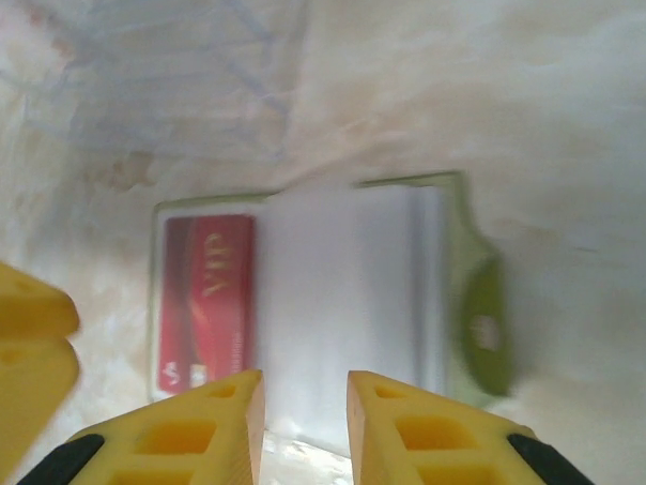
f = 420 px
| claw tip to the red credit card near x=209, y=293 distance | 11.1 centimetres. |
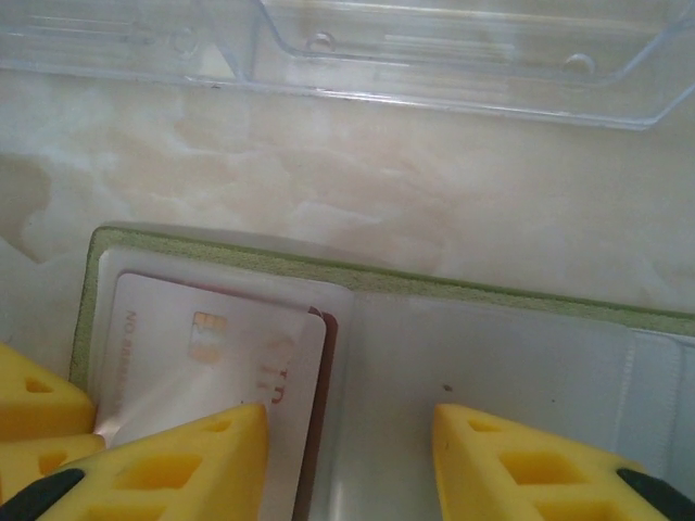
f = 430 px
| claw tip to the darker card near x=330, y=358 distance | 1.8 centimetres. |
